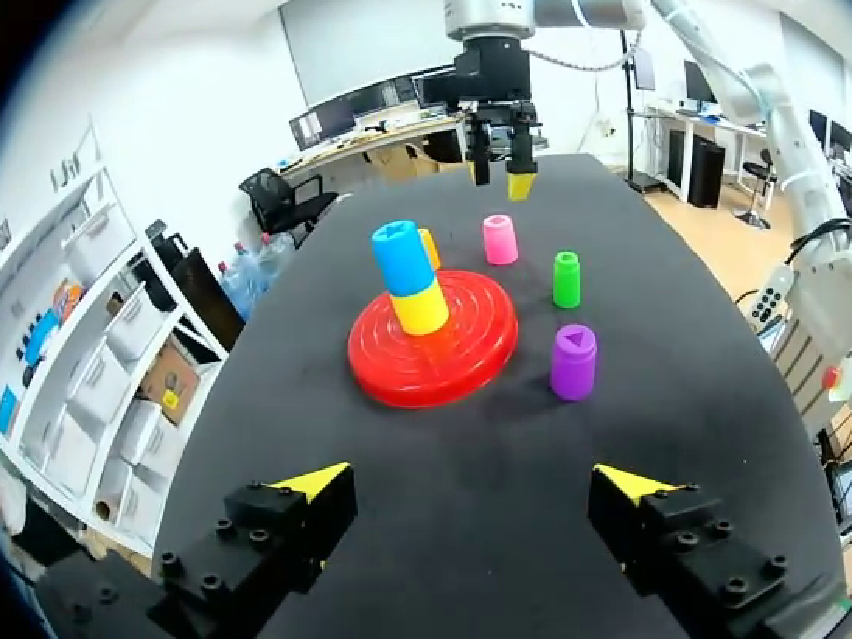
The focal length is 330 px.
If the image is read out row by row starting from the top, is the pink cylinder near 498,227 reached after the purple cylinder near 574,350? No
If both were identical tools, which would look larger to this wrist camera, the pink cylinder near 498,227 or the purple cylinder near 574,350? The purple cylinder
If you spun the picture half a turn, which of the purple cylinder near 574,350 or the pink cylinder near 498,227 would sit higher in the frame? The purple cylinder
